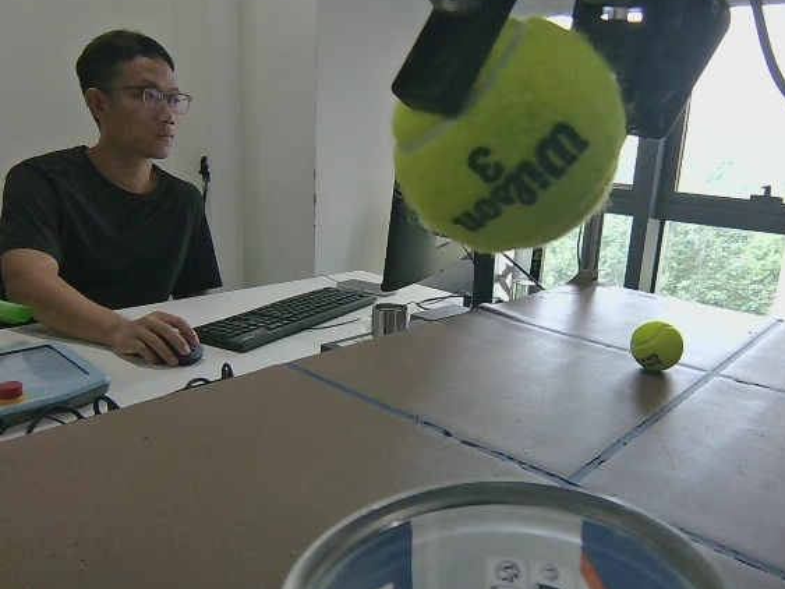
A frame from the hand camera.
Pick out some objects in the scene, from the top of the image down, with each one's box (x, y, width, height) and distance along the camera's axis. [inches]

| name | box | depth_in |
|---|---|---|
| black keyboard | [195, 288, 180, 64] | 46.8 |
| silver metal cup | [372, 303, 35, 33] | 39.7 |

